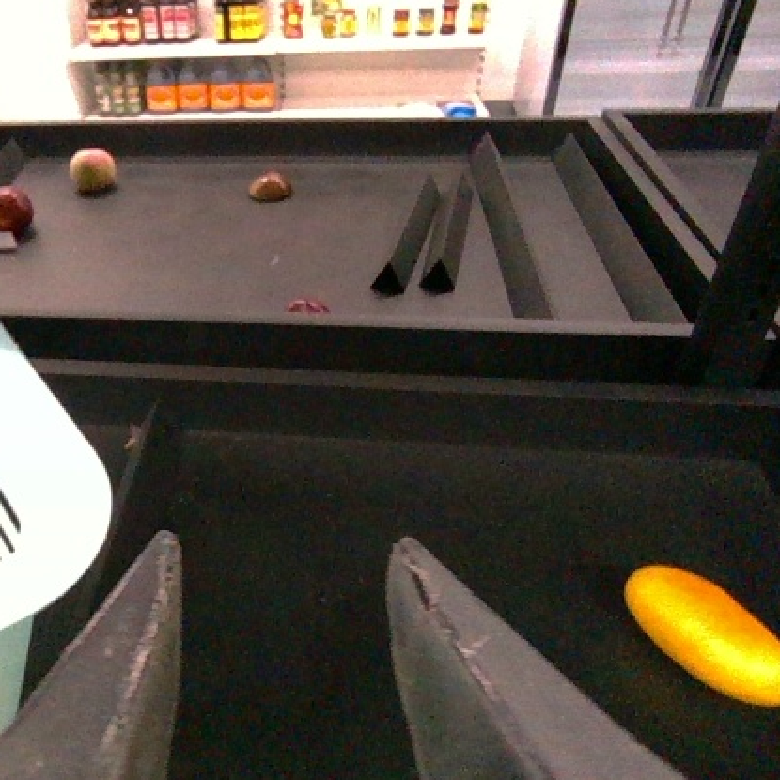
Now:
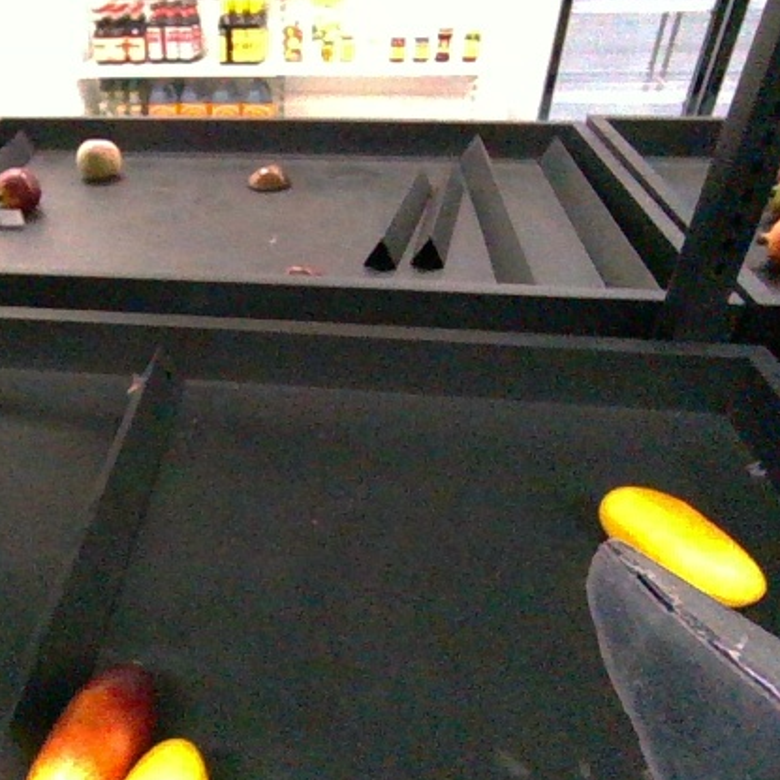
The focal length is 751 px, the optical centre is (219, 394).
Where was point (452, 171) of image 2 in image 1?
[461, 175]
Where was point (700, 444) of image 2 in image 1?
[729, 498]
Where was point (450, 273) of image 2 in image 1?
[461, 296]
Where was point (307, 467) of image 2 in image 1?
[314, 533]
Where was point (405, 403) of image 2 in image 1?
[415, 454]
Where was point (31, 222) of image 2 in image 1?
[23, 244]
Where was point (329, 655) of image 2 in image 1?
[340, 762]
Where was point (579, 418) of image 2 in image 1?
[600, 468]
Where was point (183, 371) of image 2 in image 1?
[183, 421]
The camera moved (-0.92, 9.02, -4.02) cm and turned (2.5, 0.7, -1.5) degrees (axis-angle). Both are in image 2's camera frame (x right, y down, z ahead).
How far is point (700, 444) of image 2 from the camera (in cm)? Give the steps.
In image 1: (729, 498)
Lens distortion: small
Without the rotation = (729, 498) rotated by (-2.5, -0.7, 1.5) degrees = (716, 544)
Parallax in y = 544 - 444 = 100 px
Pixels from centre = 544 - 394 = 150 px
Depth = (focal length * move down - pixels from centre * move ahead) / parallax = (751 * 9.02 - 150 * (-4.02)) / 100 = (6774.02 - (-603)) / 100 = 7377.02 / 100 = 73.8 cm
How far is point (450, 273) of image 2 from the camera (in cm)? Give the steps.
In image 1: (461, 296)
Lens distortion: small
Without the rotation = (461, 296) rotated by (-2.5, -0.7, 1.5) degrees = (452, 336)
Parallax in y = 336 - 273 = 63 px
Pixels from centre = 336 - 394 = -58 px
Depth = (focal length * move down - pixels from centre * move ahead) / parallax = (751 * 9.02 - (-58) * (-4.02)) / 63 = (6774.02 - 233.16) / 63 = 6540.86 / 63 = 103.8 cm
